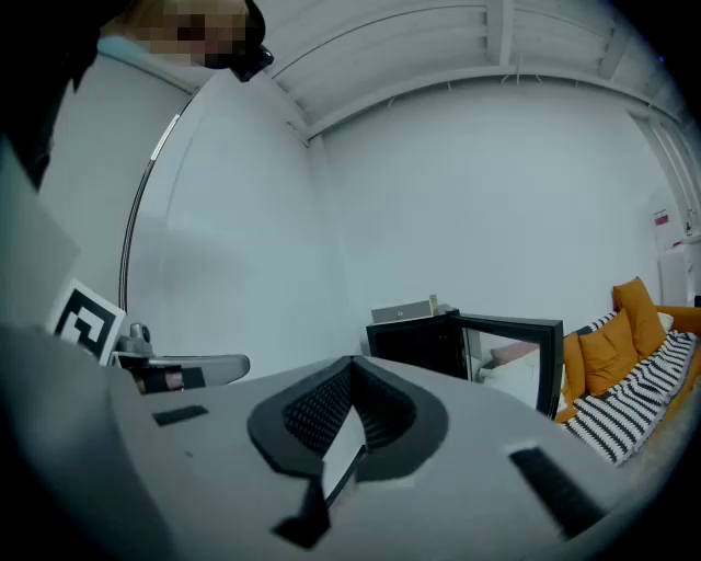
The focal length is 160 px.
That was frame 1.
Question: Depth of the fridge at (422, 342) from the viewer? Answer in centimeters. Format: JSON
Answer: {"value_cm": 62.5}

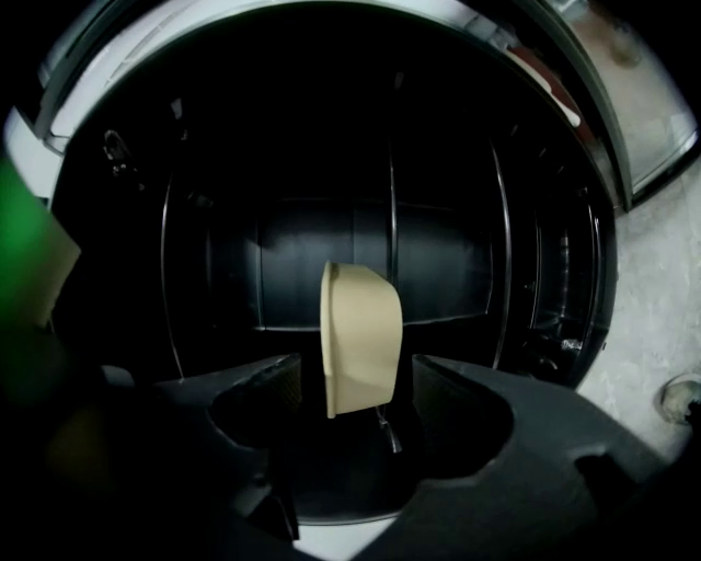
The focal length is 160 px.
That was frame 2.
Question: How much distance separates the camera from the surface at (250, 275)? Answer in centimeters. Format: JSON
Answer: {"value_cm": 31.2}

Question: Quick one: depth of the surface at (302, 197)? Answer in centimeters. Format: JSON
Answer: {"value_cm": 30.9}

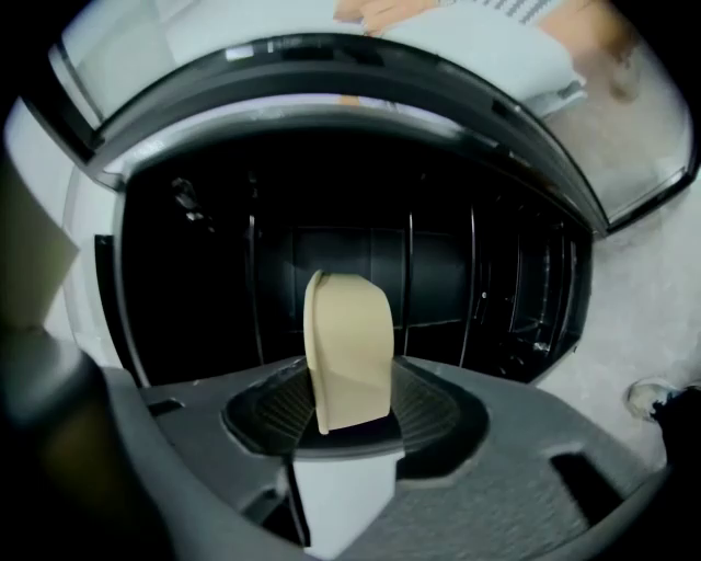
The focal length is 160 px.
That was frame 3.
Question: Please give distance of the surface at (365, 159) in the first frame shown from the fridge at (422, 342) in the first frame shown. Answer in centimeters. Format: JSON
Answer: {"value_cm": 122.8}

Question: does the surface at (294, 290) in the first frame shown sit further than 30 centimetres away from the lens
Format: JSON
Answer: {"value": true}

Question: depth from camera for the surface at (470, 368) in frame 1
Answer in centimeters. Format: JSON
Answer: {"value_cm": 45.1}

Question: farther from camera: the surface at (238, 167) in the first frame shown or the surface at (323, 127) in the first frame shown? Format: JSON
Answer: {"value": "surface at (323, 127) in the first frame shown"}

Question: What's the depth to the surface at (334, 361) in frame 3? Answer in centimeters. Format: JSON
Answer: {"value_cm": 8.7}

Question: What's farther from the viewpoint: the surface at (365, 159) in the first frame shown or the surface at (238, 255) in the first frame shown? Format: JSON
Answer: {"value": "surface at (365, 159) in the first frame shown"}

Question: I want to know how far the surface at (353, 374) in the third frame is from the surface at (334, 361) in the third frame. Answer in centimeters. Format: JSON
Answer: {"value_cm": 1.4}

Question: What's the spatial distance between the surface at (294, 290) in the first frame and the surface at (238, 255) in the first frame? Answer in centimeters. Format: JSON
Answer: {"value_cm": 32.0}

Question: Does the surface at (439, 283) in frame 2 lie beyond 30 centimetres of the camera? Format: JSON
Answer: {"value": true}

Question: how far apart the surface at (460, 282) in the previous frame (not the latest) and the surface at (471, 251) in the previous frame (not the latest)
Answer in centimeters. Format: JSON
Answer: {"value_cm": 8.2}

